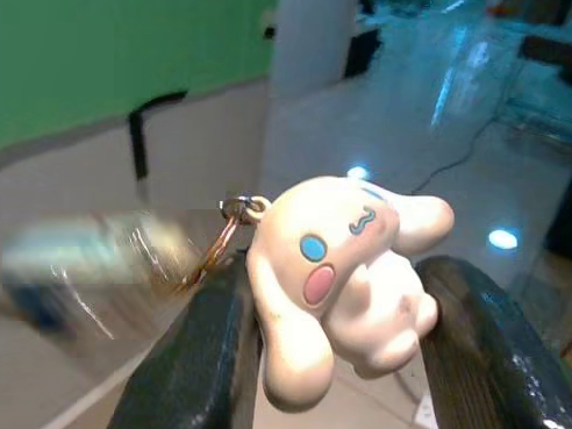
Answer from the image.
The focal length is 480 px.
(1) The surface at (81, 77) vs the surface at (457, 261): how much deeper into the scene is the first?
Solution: about 416 mm
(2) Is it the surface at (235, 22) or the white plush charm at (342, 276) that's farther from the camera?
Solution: the surface at (235, 22)
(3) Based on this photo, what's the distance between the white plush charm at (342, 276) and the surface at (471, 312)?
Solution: about 22 mm
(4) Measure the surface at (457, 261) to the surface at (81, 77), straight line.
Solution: about 508 mm
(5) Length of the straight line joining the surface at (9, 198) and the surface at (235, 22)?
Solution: about 371 mm
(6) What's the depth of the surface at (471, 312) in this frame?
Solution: about 76 mm
